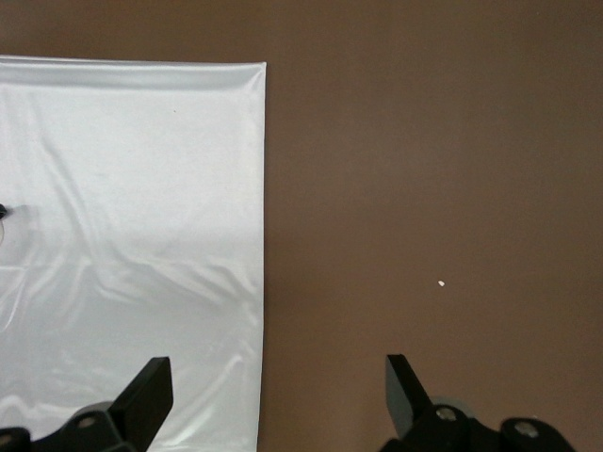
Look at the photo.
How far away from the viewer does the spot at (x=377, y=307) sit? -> 62.0cm
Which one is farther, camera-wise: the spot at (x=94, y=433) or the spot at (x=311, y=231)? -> the spot at (x=311, y=231)
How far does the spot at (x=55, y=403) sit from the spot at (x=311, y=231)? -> 55.4cm
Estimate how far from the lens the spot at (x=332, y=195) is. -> 60.2cm
